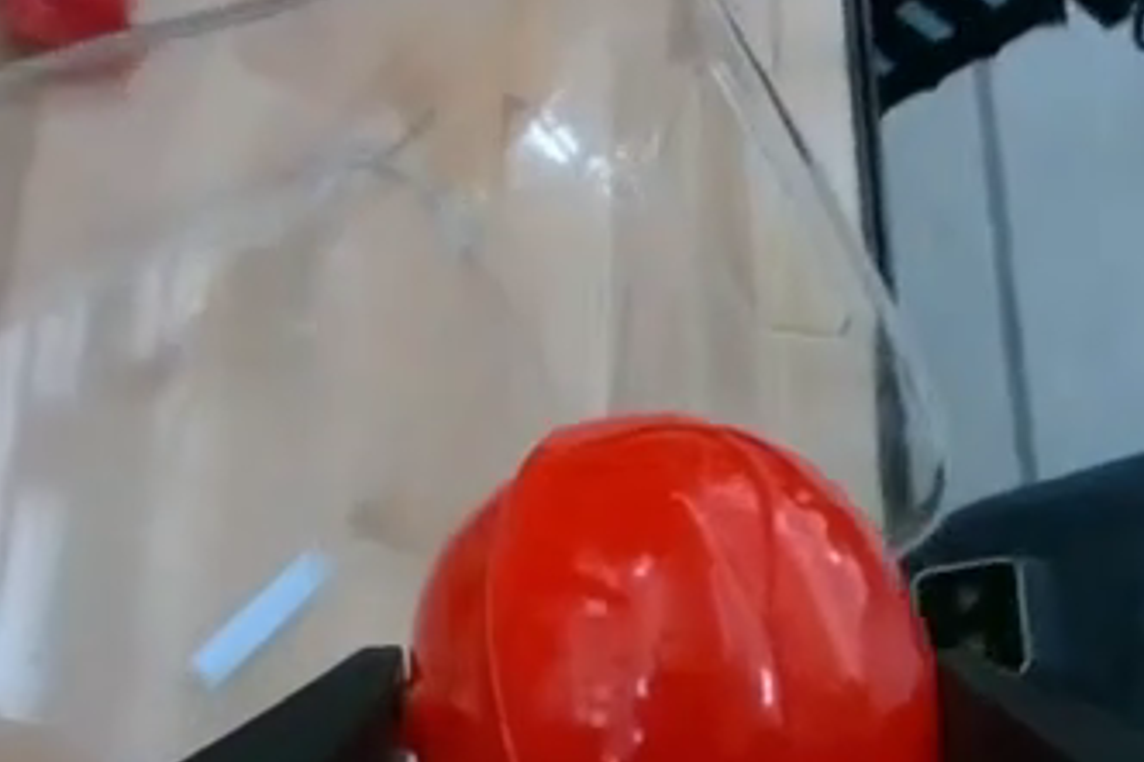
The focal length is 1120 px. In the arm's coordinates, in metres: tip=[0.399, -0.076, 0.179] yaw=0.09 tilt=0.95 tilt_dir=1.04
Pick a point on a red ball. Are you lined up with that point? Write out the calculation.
Red ball: at (673, 708)
Where the gripper would land if it went straight down: (663, 699)
Gap right in the picture ≈ -0.018 m
Gap up in the picture ≈ -0.006 m
Picture right, in the arm's axes = (cos(yaw), sin(yaw)) = (cos(0.09), sin(0.09)) = (0.996, 0.090)
Picture up, in the arm's axes = (-sin(yaw), cos(yaw)) = (-0.090, 0.996)
Move = gap right · picture right + gap up · picture up = -0.018 · (0.996, 0.090) + (-0.006) · (-0.090, 0.996) = (-0.017, -0.008) m
New position = tip + move = (0.399, -0.076) + (-0.017, -0.008) = (0.382, -0.084) m
Length of the move = √((-0.017)² + (-0.008)²) = 0.019 m
Lined up (within 0.02 m)? 0.019 < 0.02, so yes
